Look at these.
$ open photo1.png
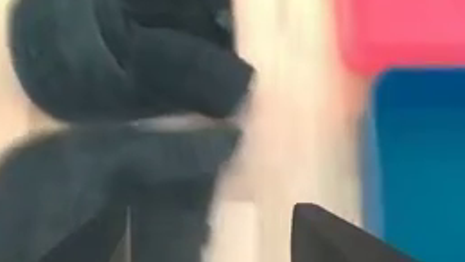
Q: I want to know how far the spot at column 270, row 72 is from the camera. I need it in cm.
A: 48.7 centimeters, roughly.
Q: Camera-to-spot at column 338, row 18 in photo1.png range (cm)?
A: Approximately 50.3 centimeters.
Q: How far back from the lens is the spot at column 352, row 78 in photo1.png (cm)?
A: It's 49.0 centimeters away.
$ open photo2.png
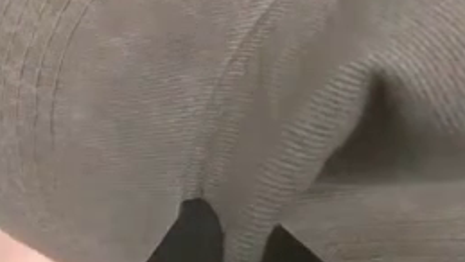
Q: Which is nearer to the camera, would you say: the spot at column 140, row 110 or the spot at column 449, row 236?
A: Looks like the spot at column 140, row 110.
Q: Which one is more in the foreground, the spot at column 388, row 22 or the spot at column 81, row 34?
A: The spot at column 388, row 22 is the nearer one.
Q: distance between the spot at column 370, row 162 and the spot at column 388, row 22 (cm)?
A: ~2.7 centimeters
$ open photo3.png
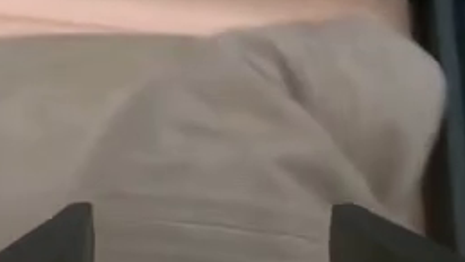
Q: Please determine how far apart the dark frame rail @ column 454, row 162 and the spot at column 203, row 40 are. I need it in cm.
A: Approximately 10.9 centimeters.
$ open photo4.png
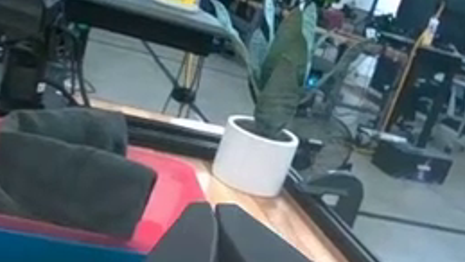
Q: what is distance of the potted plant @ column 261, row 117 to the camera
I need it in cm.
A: Around 73.2 centimeters.
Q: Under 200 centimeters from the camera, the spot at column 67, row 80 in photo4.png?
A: Yes
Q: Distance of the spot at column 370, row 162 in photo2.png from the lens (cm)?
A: Around 11.1 centimeters.
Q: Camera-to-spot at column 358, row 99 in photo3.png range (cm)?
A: Maybe 21.1 centimeters.
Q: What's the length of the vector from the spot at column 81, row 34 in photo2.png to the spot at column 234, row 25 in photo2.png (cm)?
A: About 3.3 centimeters.
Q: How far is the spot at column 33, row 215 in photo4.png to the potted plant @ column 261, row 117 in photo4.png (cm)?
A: It's about 39.9 centimeters.
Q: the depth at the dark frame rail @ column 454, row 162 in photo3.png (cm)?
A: 23.4 centimeters.
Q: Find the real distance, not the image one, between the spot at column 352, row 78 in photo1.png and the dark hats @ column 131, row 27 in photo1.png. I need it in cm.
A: approx 18.5 centimeters
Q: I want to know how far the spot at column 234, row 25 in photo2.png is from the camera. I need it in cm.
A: Estimated at 10.8 centimeters.
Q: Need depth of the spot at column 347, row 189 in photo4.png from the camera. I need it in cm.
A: 79.1 centimeters or so.
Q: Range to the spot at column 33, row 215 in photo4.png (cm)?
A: It's 37.7 centimeters away.
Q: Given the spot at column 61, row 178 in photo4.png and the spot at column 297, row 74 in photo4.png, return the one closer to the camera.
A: The spot at column 61, row 178 in photo4.png is closer.
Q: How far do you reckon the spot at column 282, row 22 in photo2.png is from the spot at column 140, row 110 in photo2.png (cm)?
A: 3.3 centimeters or so.
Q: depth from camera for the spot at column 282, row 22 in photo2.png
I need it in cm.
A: Roughly 10.6 centimeters from the viewpoint.
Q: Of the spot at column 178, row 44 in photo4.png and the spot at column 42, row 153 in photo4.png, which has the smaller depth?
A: The spot at column 42, row 153 in photo4.png is the nearer one.
